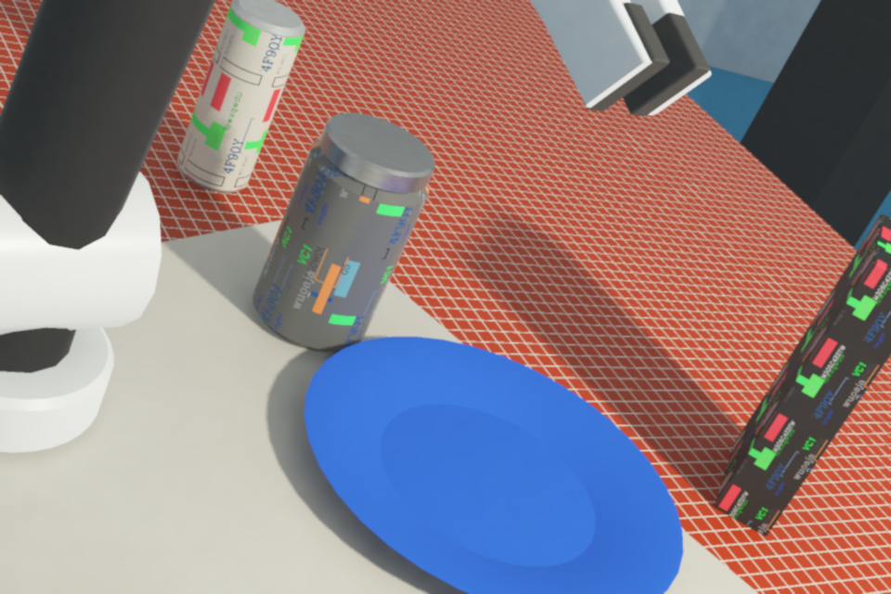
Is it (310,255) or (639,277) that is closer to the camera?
(310,255)

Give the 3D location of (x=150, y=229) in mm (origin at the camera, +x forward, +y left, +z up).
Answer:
(691, 145, 33)

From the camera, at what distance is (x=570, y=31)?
1.297ft

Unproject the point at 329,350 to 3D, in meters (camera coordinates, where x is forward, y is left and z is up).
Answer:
(0.879, 0.072, -0.033)

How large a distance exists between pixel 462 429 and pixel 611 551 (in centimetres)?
12.0

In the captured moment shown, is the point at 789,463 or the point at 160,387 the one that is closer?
the point at 160,387

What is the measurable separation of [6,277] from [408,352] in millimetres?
312

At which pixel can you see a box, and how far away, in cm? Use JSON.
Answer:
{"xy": [813, 390], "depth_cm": 86.8}

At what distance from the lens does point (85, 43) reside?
592mm

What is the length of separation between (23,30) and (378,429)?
48.5cm

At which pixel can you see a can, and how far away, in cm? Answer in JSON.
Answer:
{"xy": [239, 94], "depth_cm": 96.1}

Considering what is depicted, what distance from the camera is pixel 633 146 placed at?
1.421m

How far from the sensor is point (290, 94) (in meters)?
1.195

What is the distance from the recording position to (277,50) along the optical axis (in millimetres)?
948

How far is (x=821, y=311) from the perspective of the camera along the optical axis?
0.929m

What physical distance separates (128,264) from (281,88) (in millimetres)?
323

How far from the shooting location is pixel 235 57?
3.117 feet

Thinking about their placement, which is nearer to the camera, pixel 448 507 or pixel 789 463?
pixel 448 507

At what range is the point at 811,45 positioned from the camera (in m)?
3.669
